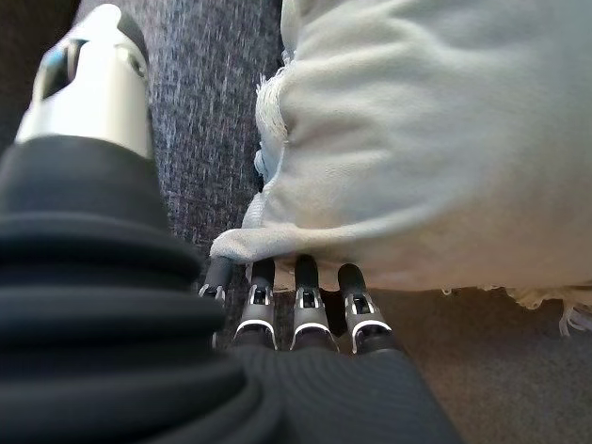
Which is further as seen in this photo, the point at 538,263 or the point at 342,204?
the point at 538,263

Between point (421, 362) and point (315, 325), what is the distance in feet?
1.29

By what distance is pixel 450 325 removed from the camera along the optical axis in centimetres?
41.9

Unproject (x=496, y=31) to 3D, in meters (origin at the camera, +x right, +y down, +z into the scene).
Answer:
(0.084, -0.081, 0.127)

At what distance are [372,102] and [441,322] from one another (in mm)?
386

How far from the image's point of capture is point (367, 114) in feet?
0.41

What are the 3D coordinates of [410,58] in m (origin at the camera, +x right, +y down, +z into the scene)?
(0.048, -0.069, 0.125)

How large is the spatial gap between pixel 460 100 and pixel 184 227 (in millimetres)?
145

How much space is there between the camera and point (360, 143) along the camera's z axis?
0.12m

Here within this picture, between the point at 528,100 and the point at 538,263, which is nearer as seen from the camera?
the point at 528,100

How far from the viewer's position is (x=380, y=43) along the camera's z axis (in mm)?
128

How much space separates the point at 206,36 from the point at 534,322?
17.46 inches

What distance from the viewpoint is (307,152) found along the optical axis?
0.434ft

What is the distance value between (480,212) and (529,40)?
74mm

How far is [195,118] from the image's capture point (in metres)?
0.17

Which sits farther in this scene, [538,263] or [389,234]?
[538,263]

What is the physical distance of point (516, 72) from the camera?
0.418 ft

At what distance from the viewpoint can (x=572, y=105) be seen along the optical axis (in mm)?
131

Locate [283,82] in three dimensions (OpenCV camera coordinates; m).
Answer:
(-0.006, -0.065, 0.132)

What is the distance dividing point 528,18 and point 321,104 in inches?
3.74

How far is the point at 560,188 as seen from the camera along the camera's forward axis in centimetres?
14.3
